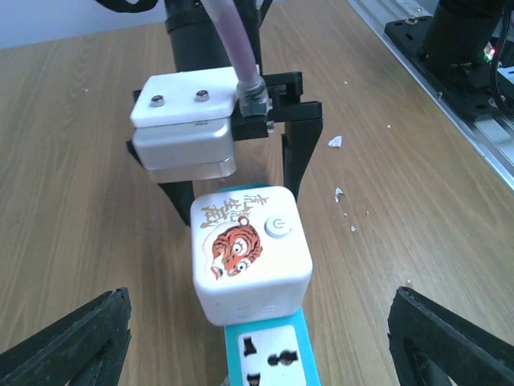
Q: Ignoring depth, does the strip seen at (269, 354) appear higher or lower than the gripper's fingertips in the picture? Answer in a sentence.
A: The strip seen at (269, 354) is lower in the picture.
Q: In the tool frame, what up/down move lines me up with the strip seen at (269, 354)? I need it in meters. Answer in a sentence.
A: In the gripper frame, the vertical correction needed to align with the strip seen at (269, 354) is 0.084 metres down.
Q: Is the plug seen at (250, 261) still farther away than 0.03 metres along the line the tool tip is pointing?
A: yes
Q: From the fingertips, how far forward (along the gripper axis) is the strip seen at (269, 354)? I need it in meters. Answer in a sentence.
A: The approach-axis offset between the TCP and the strip seen at (269, 354) is 0.050 metres.
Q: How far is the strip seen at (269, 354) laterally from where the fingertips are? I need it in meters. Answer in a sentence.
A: For the fingers to line up with the strip seen at (269, 354), the hand should shift 0.007 metres right.
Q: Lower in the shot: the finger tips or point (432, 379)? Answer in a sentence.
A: In the shot, point (432, 379) appears lower than the finger tips.
